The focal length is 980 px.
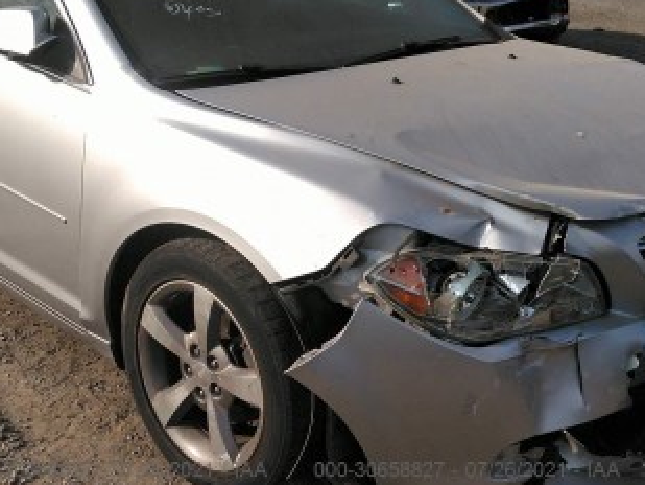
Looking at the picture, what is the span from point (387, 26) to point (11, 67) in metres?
1.35

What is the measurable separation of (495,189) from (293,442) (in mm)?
821

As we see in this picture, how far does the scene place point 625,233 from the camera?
240 centimetres

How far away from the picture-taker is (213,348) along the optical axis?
8.73 ft

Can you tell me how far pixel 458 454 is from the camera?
2.35m

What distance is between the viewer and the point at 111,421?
10.4 ft

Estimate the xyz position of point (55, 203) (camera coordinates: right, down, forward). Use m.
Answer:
(-0.82, -0.12, 3.00)

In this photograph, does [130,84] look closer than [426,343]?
No

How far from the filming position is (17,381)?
11.2ft

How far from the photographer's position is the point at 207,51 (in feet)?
10.0

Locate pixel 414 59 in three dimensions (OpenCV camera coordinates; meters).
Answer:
(0.31, -0.63, 3.35)

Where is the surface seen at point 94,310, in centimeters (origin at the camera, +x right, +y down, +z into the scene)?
(-70, 21, 299)

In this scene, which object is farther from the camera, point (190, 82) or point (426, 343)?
point (190, 82)

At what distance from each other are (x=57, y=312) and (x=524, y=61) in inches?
71.7

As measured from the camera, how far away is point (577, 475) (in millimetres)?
2382

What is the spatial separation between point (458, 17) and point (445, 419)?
204 centimetres

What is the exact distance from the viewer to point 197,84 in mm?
2871

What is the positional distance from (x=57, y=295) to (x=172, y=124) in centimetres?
79

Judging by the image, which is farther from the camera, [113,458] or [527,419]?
[113,458]

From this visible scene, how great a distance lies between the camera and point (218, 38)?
3.13 m

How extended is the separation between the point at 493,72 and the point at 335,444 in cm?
143
